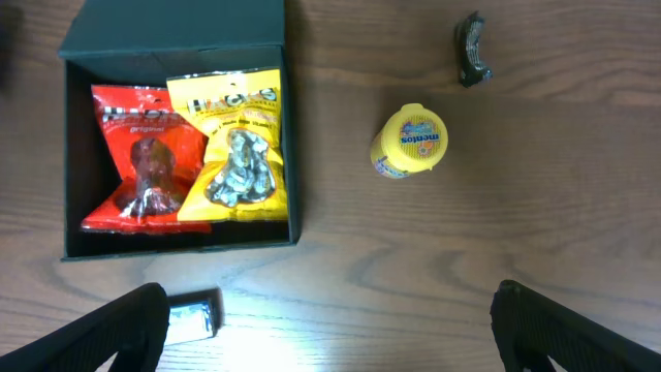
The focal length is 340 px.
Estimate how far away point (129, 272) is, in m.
0.36
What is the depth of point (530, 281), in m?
0.37
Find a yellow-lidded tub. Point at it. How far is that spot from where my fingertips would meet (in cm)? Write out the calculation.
Where the fingertips would meet: at (326, 307), depth ≈ 9.5 cm
Yellow-lidded tub: at (409, 145), depth ≈ 28.5 cm
Ahead = object depth − fingertip depth = 28.5 − 9.5 = 19.0 cm
Right of the fingertips ≈ 7.0 cm
Down from the fingertips ≈ -6.8 cm
Straight-line distance = √(ahead² + right² + down²) = √(19.0² + 7.0² + (-6.8)²) = 21.4 cm
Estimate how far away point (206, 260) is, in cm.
36.1
